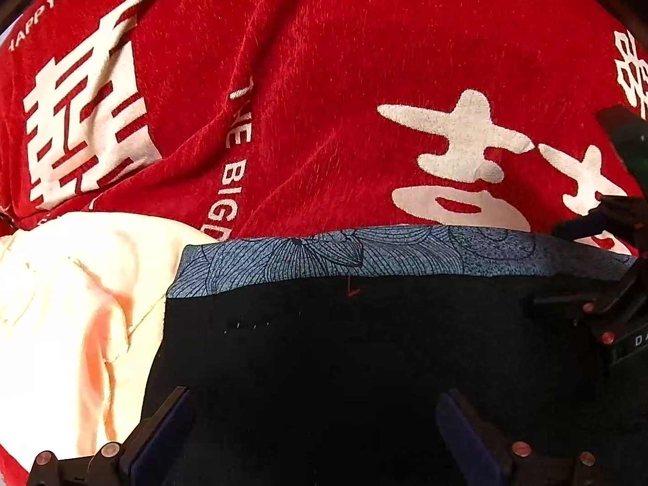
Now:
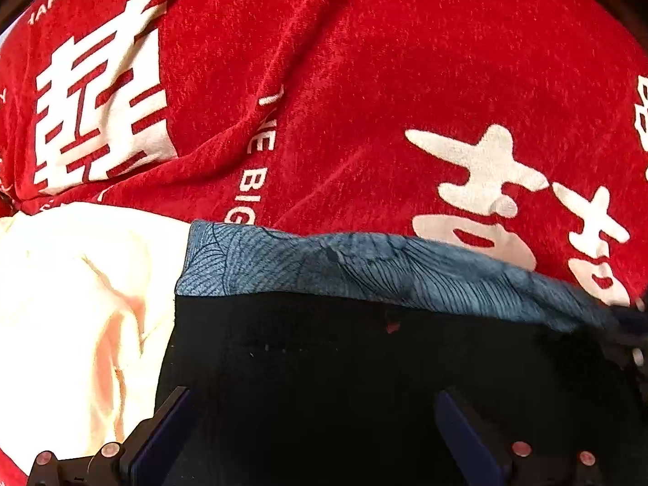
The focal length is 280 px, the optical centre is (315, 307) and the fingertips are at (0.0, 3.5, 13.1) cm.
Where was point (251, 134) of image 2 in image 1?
[227, 129]
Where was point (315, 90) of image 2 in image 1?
[283, 79]
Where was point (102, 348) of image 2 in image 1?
[91, 342]
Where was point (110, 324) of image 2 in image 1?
[99, 319]
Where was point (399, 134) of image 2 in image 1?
[371, 111]
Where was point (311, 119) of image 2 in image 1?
[283, 107]
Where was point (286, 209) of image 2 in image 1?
[266, 196]
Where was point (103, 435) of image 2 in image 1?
[94, 427]
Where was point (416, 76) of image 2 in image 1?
[381, 52]
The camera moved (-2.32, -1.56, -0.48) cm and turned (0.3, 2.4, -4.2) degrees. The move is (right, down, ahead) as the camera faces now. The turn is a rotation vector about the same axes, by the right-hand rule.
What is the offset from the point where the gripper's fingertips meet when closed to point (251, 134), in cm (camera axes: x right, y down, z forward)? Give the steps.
In image 1: (227, 129)
Lens distortion: too large to triangulate
Depth ≈ 24.3 cm
Right of the camera ≈ -6.5 cm
Down from the camera ≈ -17.7 cm
Offset = (right, down, depth) − fingertips = (-6.5, -17.7, 24.3) − (0.0, 3.5, 13.1) = (-6.5, -21.2, 11.2) cm
Would closing now pinch that exact spot? no
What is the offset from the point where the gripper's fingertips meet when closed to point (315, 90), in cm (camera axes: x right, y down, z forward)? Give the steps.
In image 1: (283, 79)
Lens distortion: too large to triangulate
Depth ≈ 21.4 cm
Right of the camera ≈ 0.0 cm
Down from the camera ≈ -21.2 cm
Offset = (right, down, depth) − fingertips = (0.0, -21.2, 21.4) − (0.0, 3.5, 13.1) = (0.0, -24.7, 8.3) cm
Would closing now pinch that exact spot? no
